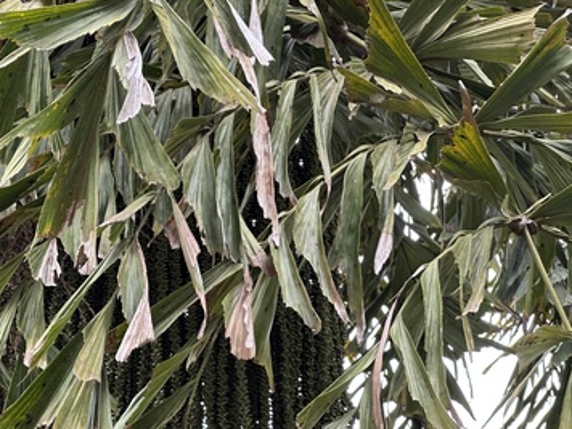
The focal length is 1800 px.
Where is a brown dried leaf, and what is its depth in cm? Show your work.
Pixel: (241, 322)
Opposite edges: (241, 359), (246, 269)
Apparent span = √((246 - 241)² + (359 - 269)²) = 90 px
Real span ≈ 12.9 cm
Depth = focal length · real span / apparent span = 1800 · 12.9 / 90 = 258.0 cm
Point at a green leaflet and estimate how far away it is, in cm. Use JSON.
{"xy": [55, 21], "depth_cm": 259.6}
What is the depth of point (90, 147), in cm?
267.2
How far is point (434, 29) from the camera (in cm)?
282.4
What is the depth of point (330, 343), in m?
3.007
